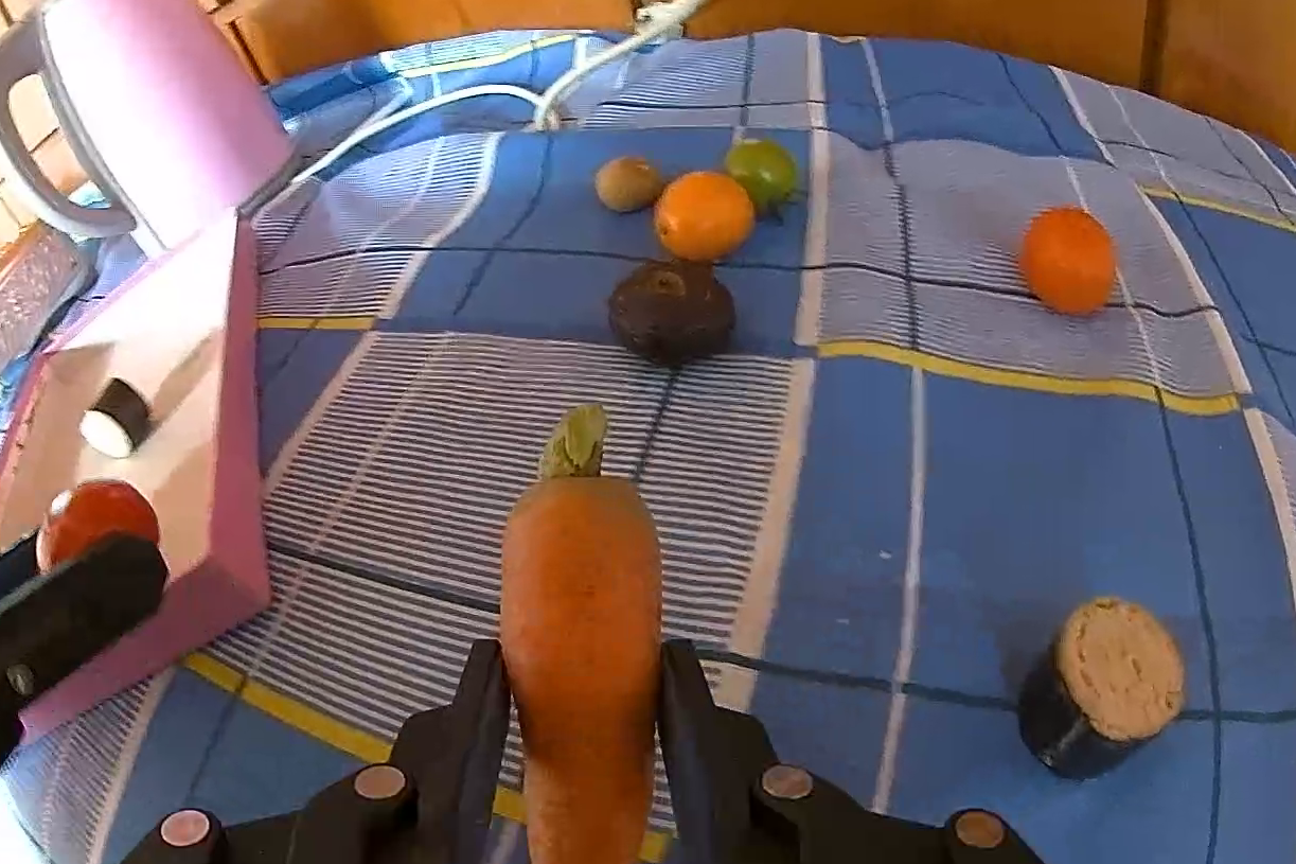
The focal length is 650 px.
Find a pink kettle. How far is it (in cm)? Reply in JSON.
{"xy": [161, 109], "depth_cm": 31.1}
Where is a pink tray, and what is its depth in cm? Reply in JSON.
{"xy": [173, 329], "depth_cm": 32.7}
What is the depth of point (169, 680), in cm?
17.8
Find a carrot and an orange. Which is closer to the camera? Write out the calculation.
Carrot: pixel (580, 549), depth ~ 10.7 cm
Orange: pixel (703, 214), depth ~ 22.6 cm
Depths: 10.7 < 22.6
Closer: carrot
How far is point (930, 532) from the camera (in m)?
0.152
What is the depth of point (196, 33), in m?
0.305
